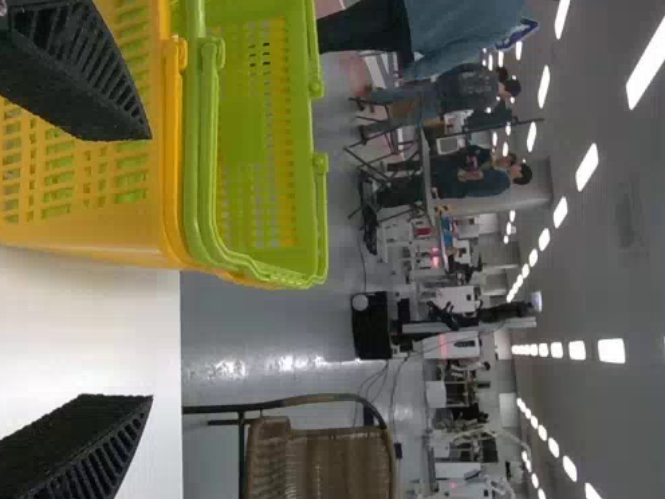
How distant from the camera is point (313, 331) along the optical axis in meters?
3.506

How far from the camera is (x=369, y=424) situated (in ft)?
15.434

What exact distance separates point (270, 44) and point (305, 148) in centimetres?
13.3

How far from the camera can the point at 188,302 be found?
2.035m

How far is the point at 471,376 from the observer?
742.6cm

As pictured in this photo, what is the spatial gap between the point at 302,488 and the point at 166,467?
4.291 feet

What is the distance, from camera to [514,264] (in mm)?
7279

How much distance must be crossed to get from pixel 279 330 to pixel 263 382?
37.9cm

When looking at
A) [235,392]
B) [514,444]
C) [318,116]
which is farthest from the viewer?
[514,444]

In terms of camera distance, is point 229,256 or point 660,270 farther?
point 660,270

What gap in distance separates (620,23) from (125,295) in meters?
5.644

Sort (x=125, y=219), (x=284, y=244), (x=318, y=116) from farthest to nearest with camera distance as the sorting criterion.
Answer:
(x=318, y=116), (x=284, y=244), (x=125, y=219)

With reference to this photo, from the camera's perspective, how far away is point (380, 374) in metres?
5.534

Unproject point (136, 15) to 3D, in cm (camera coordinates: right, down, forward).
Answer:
(-13.8, -16.5, 37.4)

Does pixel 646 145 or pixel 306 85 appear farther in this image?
pixel 646 145

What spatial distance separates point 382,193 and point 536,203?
8.595ft

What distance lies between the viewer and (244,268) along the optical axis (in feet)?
1.225

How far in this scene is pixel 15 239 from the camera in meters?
0.405

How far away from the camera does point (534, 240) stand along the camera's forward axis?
721.0 cm

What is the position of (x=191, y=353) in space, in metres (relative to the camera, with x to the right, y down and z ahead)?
(-0.541, 0.400, 2.013)

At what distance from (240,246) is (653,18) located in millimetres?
4933

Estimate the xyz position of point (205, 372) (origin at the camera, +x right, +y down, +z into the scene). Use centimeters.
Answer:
(-50.6, 49.2, 209.8)
